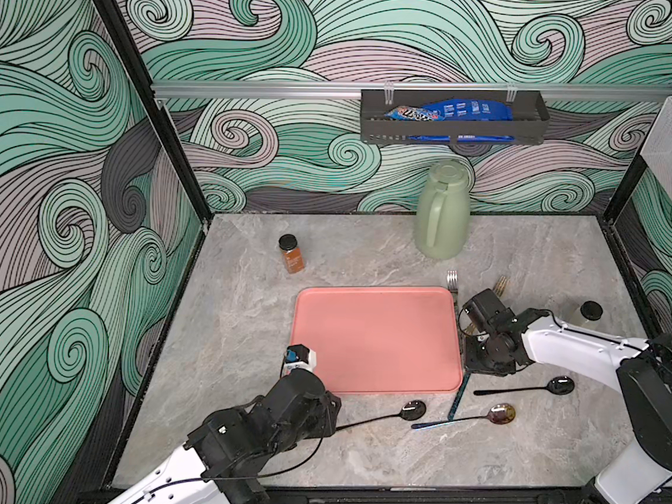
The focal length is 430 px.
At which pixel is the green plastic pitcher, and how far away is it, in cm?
(443, 213), 97.7 cm
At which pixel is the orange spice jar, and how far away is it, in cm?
(294, 260), 106.3 cm
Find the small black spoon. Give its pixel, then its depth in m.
(559, 386), 0.873 m
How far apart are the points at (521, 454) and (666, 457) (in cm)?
39.1
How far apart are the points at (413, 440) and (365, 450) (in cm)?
9.6
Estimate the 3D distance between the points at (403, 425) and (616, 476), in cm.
39.1
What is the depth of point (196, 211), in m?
1.228
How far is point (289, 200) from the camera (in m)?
1.239
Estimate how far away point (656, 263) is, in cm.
108.6
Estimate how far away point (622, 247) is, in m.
1.235
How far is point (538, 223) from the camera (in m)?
1.225
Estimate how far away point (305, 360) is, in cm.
70.8
